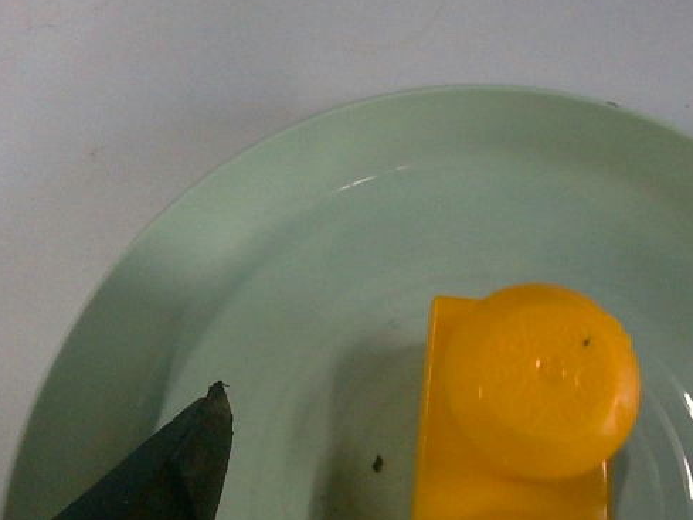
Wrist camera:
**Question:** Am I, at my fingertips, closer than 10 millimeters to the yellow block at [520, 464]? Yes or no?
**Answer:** No

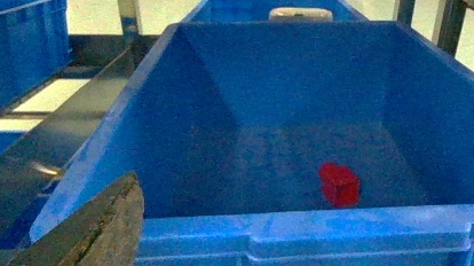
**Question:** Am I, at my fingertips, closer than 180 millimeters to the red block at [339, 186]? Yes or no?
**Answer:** No

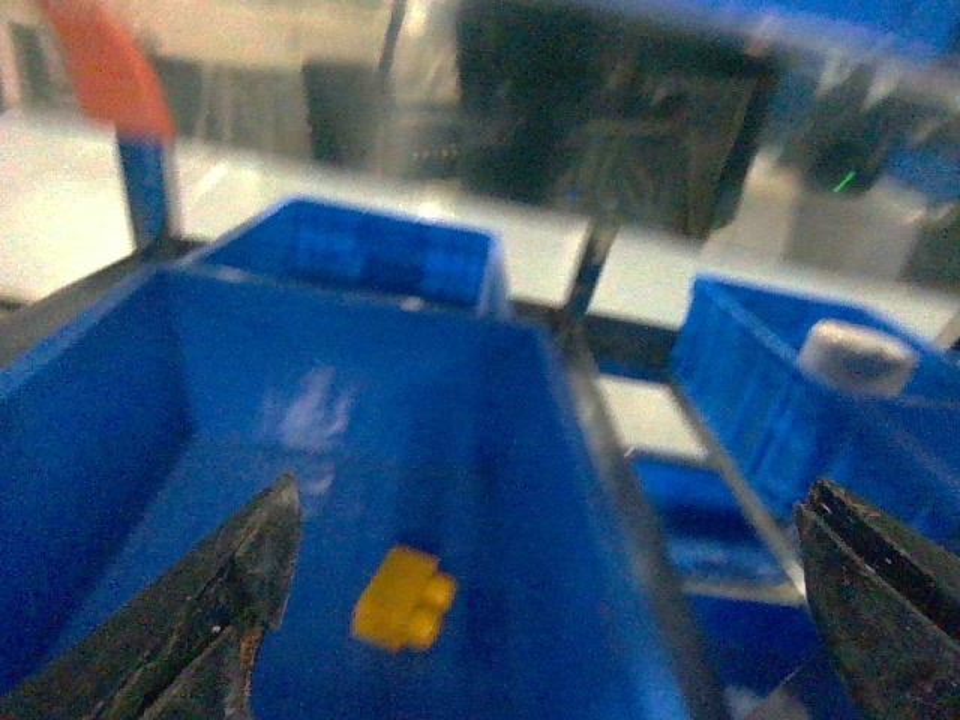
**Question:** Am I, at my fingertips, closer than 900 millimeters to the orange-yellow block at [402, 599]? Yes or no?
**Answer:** Yes

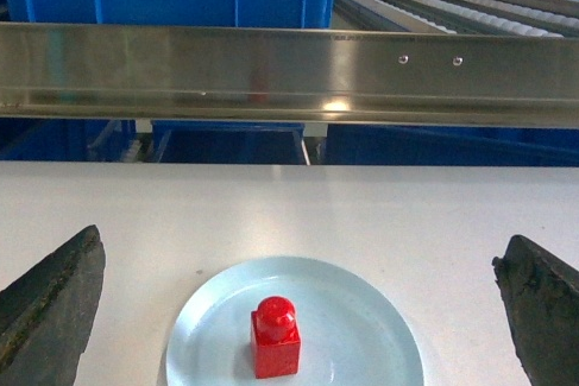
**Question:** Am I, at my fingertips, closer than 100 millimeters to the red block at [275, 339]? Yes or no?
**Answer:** No

